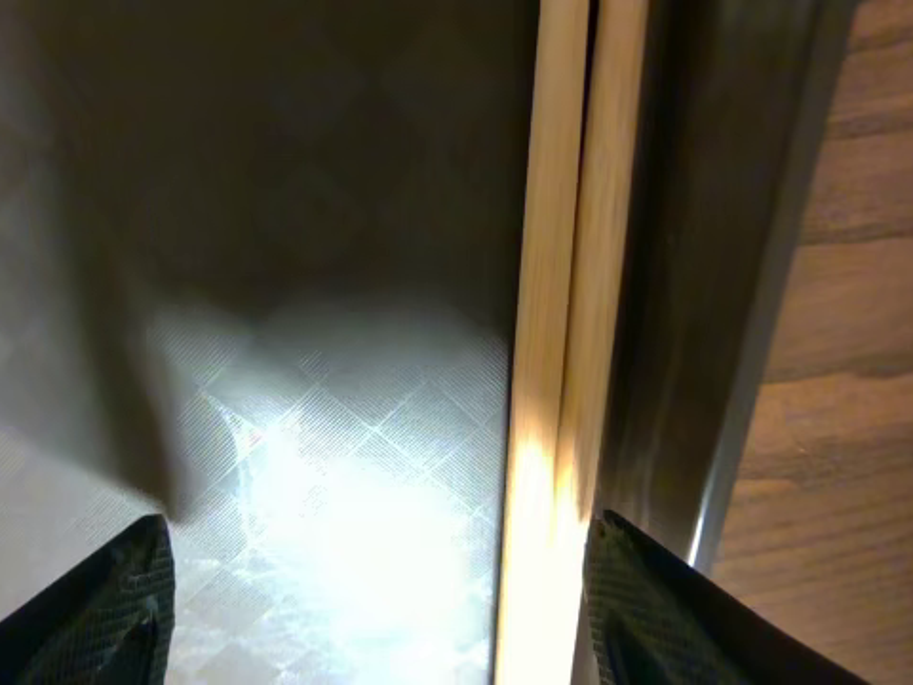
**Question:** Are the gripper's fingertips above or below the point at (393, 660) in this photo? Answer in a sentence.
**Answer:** In the photo, the gripper's fingertips are above the point at (393, 660).

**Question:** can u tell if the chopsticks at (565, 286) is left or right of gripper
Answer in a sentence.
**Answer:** For the chopsticks at (565, 286), it's right.

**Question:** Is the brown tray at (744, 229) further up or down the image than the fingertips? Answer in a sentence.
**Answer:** The brown tray at (744, 229) is further up in the image.

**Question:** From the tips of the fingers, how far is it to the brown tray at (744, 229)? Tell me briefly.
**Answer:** My estimate: 0.072 meters.

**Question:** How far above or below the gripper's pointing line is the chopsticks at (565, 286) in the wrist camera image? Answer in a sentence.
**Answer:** Shift 0.040 meters up to line up.

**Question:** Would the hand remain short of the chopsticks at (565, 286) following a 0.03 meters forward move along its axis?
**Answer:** no

